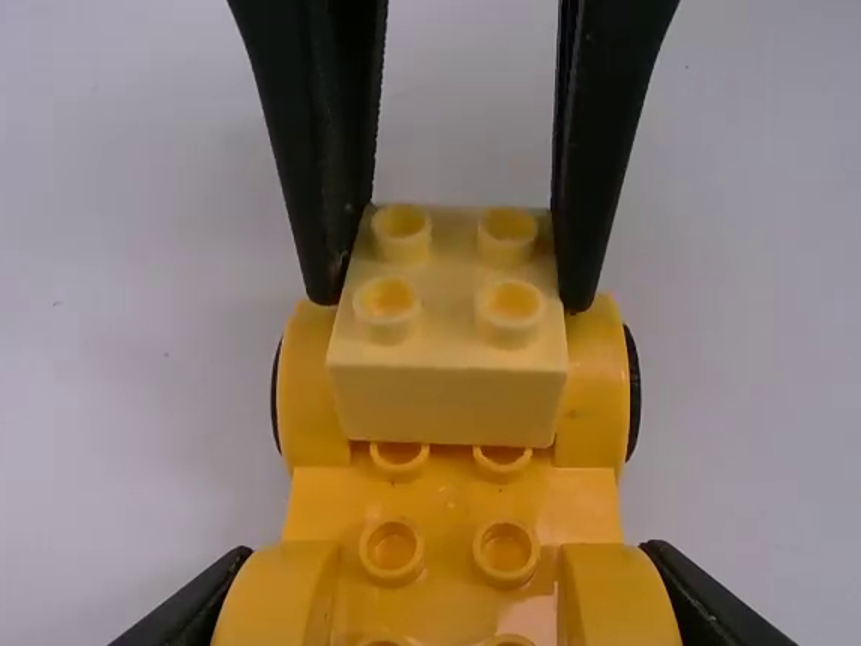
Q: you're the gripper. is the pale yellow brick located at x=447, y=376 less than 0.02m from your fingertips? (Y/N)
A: N
